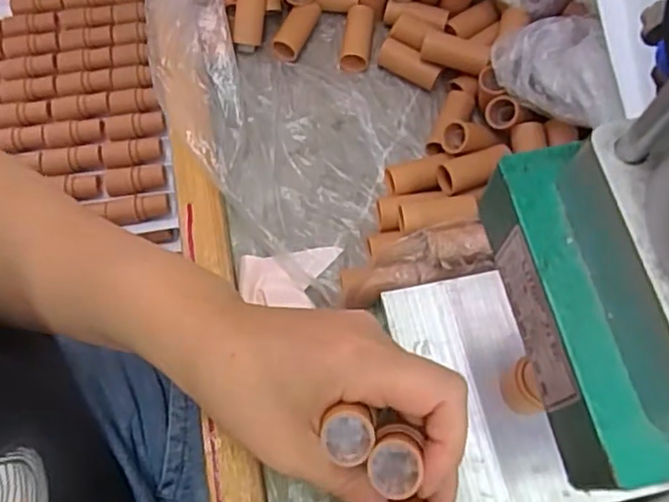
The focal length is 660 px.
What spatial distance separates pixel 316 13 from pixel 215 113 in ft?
0.386

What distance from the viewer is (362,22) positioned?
0.475 meters

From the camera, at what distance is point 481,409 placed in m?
0.344

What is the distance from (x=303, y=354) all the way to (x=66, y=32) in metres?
0.572

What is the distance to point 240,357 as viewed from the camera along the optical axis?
280mm

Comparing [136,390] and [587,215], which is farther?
[136,390]

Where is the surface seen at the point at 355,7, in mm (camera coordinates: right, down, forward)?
(15, -179, 466)

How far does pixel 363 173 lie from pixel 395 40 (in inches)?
4.07

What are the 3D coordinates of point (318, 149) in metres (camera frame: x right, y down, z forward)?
(-0.011, -0.070, 0.447)

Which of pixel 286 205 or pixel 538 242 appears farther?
pixel 286 205

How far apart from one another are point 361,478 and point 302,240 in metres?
0.174

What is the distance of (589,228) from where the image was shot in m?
0.184

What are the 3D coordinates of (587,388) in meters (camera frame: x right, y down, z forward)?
(0.063, 0.034, 0.173)

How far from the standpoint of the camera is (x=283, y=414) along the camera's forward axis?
276 millimetres

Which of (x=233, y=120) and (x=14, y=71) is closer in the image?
(x=233, y=120)

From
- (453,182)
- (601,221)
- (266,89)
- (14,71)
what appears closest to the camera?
(601,221)

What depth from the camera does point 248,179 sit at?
1.440ft

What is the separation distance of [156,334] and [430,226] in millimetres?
169

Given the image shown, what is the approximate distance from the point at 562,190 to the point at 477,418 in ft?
0.592

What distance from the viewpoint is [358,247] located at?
427 mm

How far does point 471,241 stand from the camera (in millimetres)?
378

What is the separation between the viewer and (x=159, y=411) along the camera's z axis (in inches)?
17.61

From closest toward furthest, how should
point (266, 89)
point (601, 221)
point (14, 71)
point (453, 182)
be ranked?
point (601, 221) → point (453, 182) → point (266, 89) → point (14, 71)
